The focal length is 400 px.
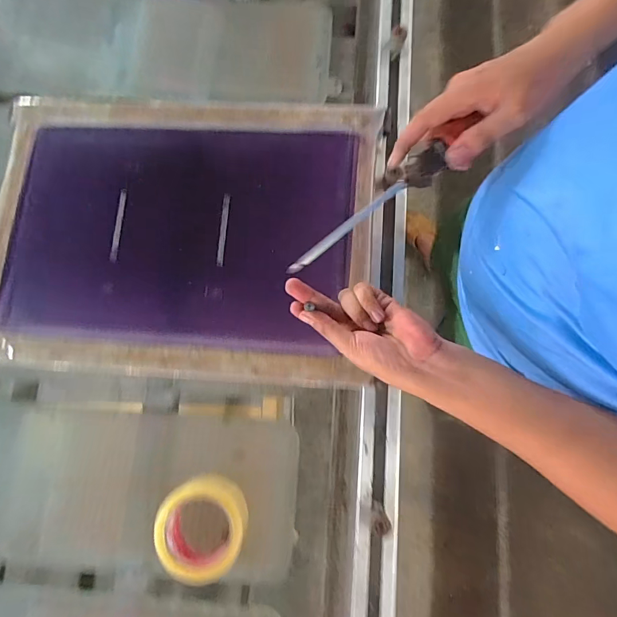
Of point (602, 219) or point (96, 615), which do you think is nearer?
point (602, 219)

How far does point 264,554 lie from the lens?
21.03 inches

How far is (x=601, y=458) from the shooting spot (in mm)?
328

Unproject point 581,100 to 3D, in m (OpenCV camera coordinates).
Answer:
(0.199, -0.152, 0.283)

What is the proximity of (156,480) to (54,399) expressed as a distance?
0.18 meters

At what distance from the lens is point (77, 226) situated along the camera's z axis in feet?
1.86

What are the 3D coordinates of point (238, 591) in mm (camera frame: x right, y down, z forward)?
(-89, 355, 526)

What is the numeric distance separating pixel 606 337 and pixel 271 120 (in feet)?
1.64

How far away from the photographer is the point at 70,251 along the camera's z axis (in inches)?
22.11

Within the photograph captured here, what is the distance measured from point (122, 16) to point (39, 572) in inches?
32.01

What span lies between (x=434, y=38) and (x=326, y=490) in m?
1.62

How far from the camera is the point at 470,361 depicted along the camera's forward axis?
0.36 metres

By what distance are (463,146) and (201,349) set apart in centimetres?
38.3

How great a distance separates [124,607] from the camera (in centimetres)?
51.9

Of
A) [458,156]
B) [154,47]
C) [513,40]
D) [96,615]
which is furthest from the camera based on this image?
[513,40]

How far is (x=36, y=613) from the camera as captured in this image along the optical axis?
0.52 m

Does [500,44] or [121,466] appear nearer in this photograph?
[121,466]

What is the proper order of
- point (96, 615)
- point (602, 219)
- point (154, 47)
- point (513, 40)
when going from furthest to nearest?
point (513, 40)
point (154, 47)
point (96, 615)
point (602, 219)

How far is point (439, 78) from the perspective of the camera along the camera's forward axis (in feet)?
4.95

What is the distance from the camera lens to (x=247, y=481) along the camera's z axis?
0.55 meters

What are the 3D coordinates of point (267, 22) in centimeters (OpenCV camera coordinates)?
(-6.9, -47.5, 63.7)

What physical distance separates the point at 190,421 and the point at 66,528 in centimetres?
20.2

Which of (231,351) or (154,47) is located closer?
(231,351)
